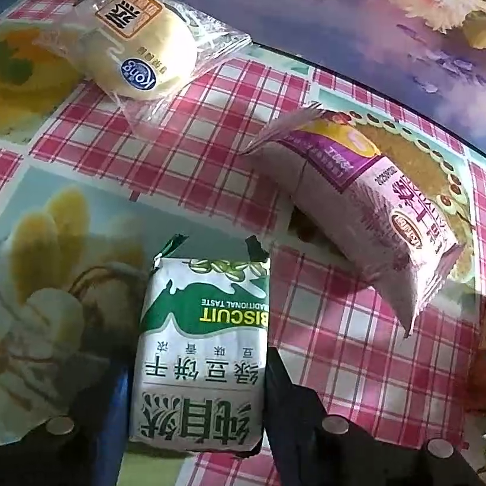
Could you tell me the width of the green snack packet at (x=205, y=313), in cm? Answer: Approximately 3.9 cm.
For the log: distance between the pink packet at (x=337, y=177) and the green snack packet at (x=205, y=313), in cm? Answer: Approximately 7.2 cm.
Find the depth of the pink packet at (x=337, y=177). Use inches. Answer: Approximately 5.0 in.
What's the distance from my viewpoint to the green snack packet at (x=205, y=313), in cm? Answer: Approximately 11.1 cm.
